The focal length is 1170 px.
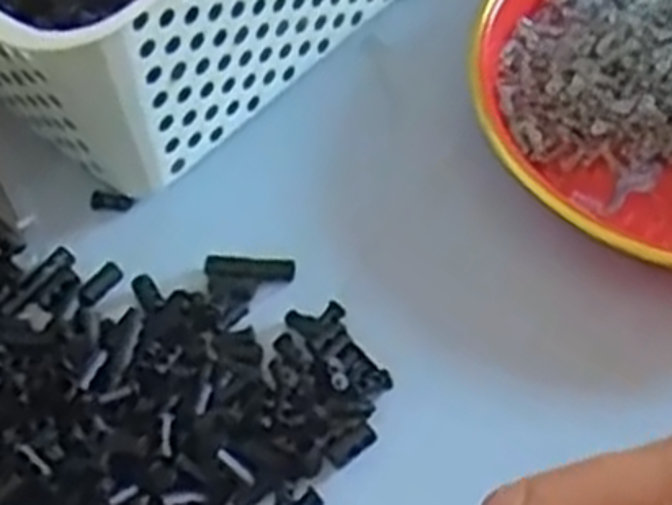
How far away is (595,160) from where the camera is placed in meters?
0.492

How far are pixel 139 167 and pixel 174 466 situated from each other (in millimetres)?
130

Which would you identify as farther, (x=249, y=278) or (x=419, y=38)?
(x=419, y=38)

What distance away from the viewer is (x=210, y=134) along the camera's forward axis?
1.666 feet

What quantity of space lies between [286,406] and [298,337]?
33mm

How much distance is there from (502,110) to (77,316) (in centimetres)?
19.3

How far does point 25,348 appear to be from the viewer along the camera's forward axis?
0.458 m

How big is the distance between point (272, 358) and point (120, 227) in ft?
0.320

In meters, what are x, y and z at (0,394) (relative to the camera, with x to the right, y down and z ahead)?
(-0.120, 0.050, 0.444)

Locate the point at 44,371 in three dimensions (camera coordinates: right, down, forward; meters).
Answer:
(-0.105, 0.043, 0.448)

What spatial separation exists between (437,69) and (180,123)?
0.130 m

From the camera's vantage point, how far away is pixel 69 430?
0.435m

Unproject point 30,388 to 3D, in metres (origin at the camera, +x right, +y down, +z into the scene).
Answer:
(-0.109, 0.048, 0.444)

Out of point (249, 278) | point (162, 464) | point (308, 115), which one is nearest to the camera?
point (162, 464)

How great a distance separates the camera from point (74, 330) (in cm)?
45.8

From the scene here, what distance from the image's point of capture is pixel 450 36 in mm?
553

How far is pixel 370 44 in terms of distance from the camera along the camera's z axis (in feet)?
1.824

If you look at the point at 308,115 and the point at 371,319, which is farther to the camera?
the point at 308,115

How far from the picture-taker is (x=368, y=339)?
1.493ft

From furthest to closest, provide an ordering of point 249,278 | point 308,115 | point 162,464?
point 308,115, point 249,278, point 162,464

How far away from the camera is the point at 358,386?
1.444 feet

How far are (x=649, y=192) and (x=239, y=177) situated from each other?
0.175m
